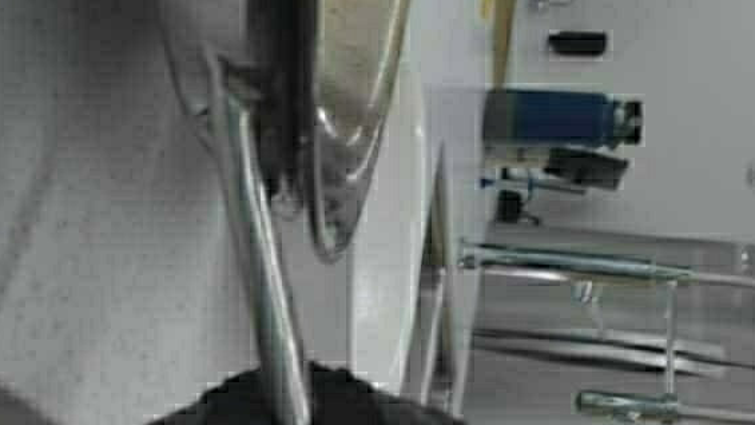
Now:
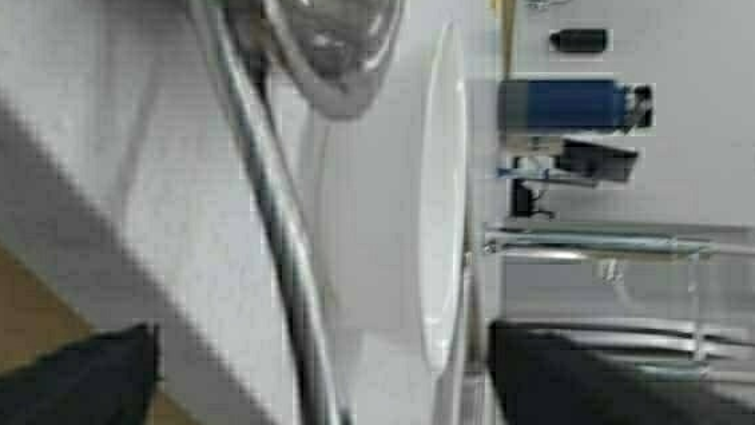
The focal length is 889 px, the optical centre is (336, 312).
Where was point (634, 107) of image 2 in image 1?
[623, 123]
